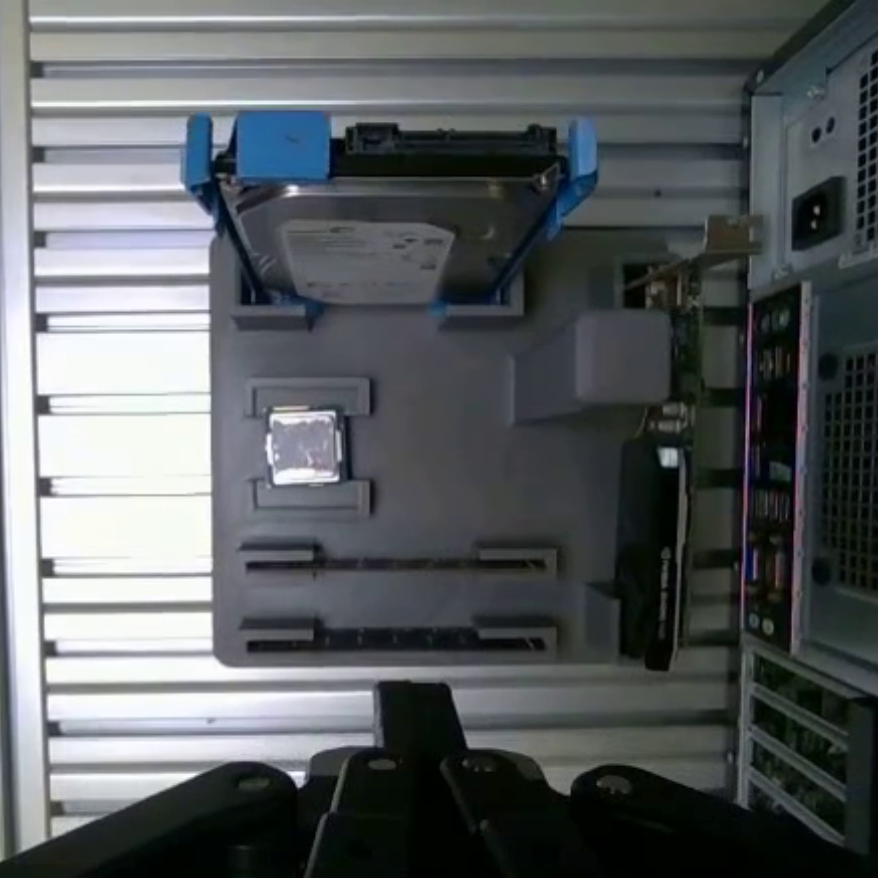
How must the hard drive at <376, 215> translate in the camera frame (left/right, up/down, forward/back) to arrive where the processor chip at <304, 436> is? 3 centimetres to the left, 6 centimetres down, 12 centimetres forward
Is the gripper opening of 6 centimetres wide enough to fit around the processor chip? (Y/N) Y
